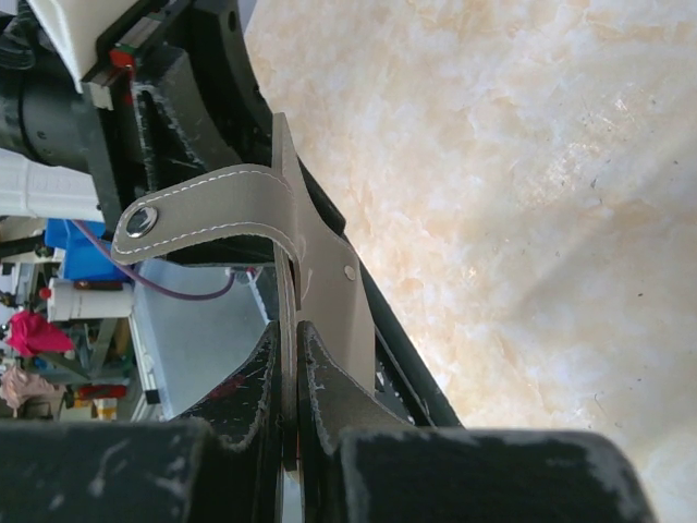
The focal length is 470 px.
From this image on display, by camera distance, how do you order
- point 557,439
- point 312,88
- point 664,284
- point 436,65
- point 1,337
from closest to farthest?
point 557,439 → point 664,284 → point 436,65 → point 312,88 → point 1,337

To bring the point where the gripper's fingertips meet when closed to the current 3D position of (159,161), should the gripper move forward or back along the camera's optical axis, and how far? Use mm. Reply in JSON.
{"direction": "forward", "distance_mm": 22}

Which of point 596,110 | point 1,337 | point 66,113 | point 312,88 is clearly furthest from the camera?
point 1,337

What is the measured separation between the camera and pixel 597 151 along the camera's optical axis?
0.292m

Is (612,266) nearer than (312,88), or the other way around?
(612,266)

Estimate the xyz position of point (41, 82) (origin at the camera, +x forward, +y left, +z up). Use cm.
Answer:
(16.7, 11.6, 6.8)

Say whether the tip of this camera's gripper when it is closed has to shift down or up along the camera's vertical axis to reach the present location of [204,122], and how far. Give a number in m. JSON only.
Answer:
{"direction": "up", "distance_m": 0.072}

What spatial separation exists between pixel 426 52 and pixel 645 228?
0.726ft

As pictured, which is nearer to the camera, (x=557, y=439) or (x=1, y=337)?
(x=557, y=439)

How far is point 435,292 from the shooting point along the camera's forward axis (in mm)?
377

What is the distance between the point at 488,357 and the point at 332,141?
26.8cm

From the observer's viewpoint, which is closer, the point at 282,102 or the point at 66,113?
the point at 66,113

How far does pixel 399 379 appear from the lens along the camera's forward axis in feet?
1.324

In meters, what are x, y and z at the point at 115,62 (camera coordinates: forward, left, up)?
(0.147, 0.076, 0.065)

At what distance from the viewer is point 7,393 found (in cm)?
274.9

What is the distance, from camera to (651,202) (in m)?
0.269

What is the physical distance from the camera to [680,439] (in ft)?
0.834

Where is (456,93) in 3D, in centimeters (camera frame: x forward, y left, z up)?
(37.1, -8.2, 12.9)

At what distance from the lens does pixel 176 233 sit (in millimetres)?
111

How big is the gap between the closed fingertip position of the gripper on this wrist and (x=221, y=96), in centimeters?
10.8

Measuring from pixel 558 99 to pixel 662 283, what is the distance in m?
0.128

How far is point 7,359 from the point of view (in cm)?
293.0

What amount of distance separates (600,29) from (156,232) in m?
0.298

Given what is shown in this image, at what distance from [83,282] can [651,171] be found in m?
0.988

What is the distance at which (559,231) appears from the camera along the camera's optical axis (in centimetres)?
30.6

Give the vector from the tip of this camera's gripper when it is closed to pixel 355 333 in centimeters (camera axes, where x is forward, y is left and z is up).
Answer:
(3.2, -2.0, -0.6)

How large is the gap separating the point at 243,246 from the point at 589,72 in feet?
0.778
